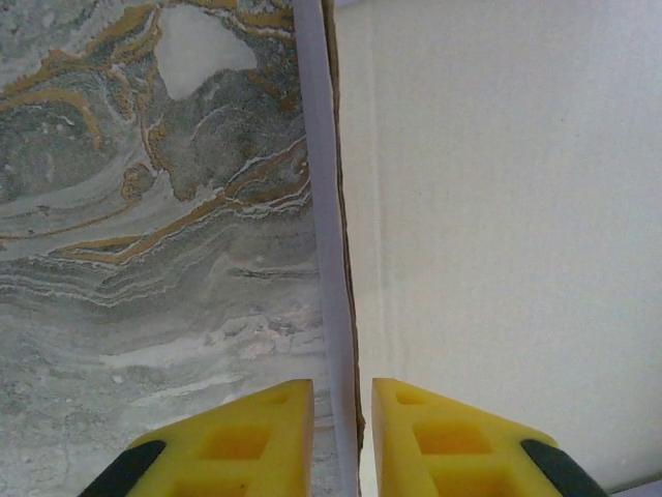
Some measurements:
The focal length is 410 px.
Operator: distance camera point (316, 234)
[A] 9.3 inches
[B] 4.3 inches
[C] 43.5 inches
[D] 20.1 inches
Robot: [B] 4.3 inches
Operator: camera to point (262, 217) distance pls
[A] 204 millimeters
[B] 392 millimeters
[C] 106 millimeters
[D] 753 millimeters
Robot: [C] 106 millimeters
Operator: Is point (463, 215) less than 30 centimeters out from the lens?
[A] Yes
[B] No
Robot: [A] Yes
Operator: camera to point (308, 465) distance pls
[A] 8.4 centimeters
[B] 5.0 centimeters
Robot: [A] 8.4 centimeters
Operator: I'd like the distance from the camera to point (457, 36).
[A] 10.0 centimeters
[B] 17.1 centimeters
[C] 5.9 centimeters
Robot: [A] 10.0 centimeters
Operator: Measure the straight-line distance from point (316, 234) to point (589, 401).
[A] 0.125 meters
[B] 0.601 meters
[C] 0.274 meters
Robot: [A] 0.125 meters
